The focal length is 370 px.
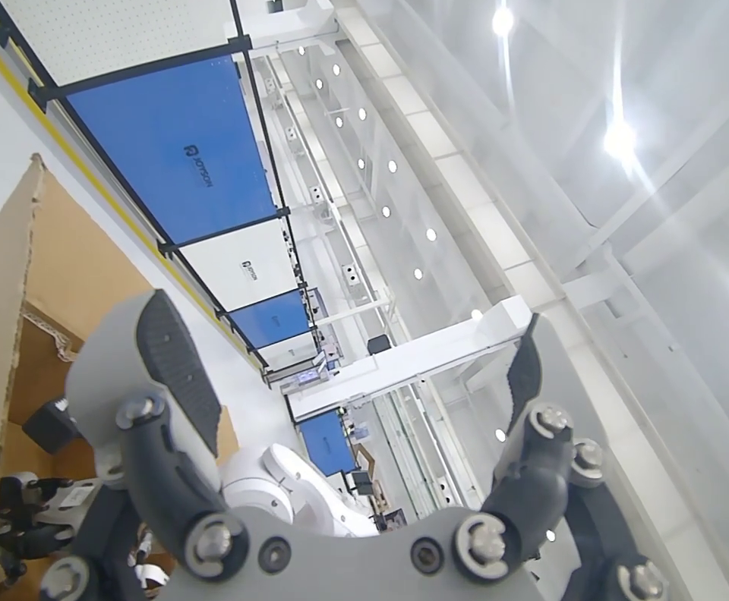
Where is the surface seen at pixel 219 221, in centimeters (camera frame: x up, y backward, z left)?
(65.7, -296.4, 119.9)

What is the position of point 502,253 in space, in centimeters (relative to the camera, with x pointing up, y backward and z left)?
(77.8, -610.2, -229.6)

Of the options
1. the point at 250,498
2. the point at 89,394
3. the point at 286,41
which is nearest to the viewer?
the point at 89,394

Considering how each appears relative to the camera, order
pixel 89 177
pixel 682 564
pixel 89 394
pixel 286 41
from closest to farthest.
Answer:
1. pixel 89 394
2. pixel 89 177
3. pixel 682 564
4. pixel 286 41

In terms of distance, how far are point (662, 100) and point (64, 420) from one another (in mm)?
5798

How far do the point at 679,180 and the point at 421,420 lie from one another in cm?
576.1

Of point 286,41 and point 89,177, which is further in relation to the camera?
point 286,41

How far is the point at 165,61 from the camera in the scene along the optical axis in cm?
185.4

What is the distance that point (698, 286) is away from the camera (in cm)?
436.1

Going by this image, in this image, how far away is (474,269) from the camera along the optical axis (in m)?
6.78

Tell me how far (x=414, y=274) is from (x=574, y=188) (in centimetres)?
353.9

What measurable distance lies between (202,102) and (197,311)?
1.89 metres

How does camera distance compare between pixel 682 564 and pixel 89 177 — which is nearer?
pixel 89 177

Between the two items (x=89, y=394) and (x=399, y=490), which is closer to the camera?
(x=89, y=394)

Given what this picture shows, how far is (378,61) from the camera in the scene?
23.058ft

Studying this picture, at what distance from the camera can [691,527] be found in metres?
4.87

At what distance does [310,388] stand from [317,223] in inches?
135.72

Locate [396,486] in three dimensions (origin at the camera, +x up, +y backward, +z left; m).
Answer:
(-3.749, -7.276, -0.643)

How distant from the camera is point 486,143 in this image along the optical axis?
6.25m

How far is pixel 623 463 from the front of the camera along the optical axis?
5.17 meters

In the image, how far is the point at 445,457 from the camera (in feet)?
24.13

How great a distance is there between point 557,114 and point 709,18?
6.488 feet

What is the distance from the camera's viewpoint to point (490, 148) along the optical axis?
620.9 cm
